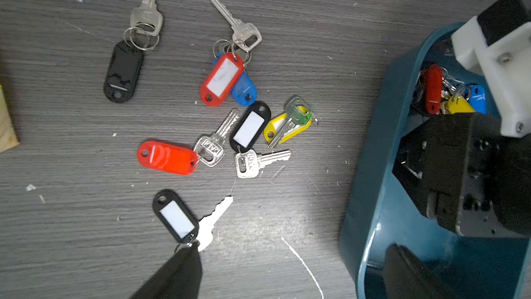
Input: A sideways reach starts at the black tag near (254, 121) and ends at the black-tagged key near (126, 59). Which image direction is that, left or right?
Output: left
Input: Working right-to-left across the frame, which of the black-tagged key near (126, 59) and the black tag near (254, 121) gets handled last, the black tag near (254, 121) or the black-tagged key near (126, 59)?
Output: the black-tagged key
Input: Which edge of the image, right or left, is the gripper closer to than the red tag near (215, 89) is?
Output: right
